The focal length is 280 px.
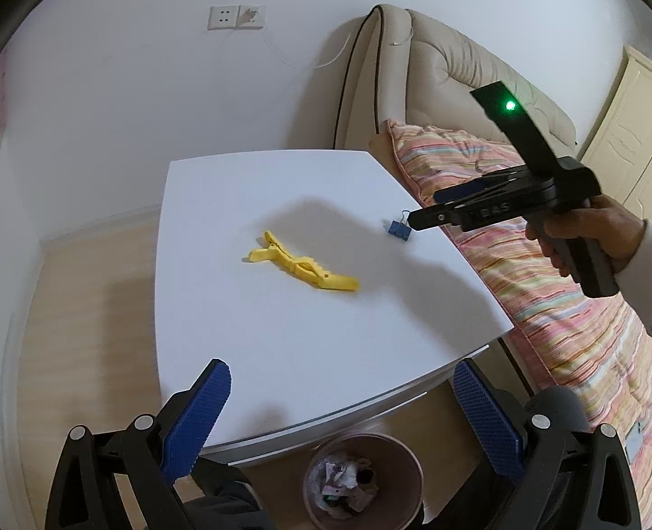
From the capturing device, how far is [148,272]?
789 millimetres

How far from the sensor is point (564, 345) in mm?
341

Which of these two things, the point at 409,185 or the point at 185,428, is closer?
the point at 185,428

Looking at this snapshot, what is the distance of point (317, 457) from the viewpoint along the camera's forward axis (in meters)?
0.36

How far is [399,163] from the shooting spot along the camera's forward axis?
2.199 ft

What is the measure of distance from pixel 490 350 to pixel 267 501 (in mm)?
578

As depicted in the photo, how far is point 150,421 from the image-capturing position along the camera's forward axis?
0.06 m

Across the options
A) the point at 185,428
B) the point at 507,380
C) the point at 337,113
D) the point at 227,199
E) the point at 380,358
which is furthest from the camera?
the point at 337,113

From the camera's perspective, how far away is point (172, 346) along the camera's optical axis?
181 millimetres

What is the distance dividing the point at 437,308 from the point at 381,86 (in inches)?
27.69

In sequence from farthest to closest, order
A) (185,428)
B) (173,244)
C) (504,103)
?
(173,244), (504,103), (185,428)

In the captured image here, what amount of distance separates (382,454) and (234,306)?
0.44 metres

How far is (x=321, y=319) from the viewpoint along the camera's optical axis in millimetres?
224

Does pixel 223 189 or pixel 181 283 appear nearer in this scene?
pixel 181 283

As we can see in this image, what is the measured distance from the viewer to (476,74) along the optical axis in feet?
2.24

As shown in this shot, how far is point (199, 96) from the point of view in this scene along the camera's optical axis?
703 mm

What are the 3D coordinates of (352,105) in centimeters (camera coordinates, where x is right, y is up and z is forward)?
(8.3, 54.8, 82.9)

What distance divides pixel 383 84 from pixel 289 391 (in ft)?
2.65

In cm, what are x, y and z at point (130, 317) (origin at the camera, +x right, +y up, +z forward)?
(-59.2, -14.3, 66.8)

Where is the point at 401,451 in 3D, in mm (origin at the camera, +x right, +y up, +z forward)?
(128, -322, 389)

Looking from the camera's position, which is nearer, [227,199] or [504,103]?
[504,103]

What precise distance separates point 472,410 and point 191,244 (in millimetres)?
268

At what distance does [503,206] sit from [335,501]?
2.033 feet
